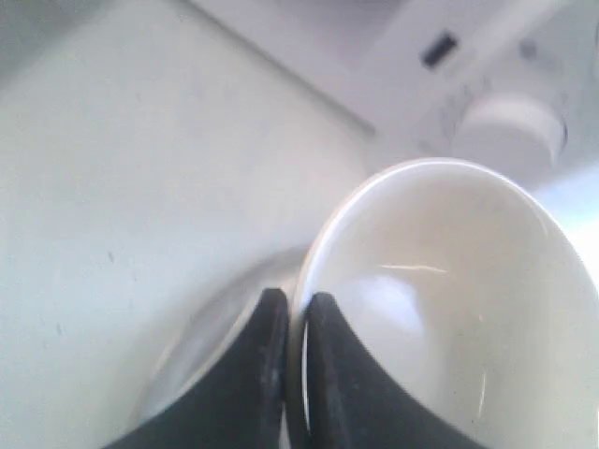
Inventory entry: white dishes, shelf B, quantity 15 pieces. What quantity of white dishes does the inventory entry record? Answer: 15 pieces
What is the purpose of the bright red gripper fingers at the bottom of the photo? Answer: The gripper fingers are black rather than bright red, and they appear to be grasping the rim of a round dish.
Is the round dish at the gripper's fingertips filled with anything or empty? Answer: The dish appears to be empty.
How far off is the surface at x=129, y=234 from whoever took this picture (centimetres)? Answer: About 25.1 centimeters.
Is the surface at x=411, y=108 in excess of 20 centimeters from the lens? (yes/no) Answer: Yes
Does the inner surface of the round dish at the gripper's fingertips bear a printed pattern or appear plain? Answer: Its inner surface appears plain, with only bright reflections of light visible on it.
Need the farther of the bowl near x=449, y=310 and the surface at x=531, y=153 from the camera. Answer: I'd go with the surface at x=531, y=153.
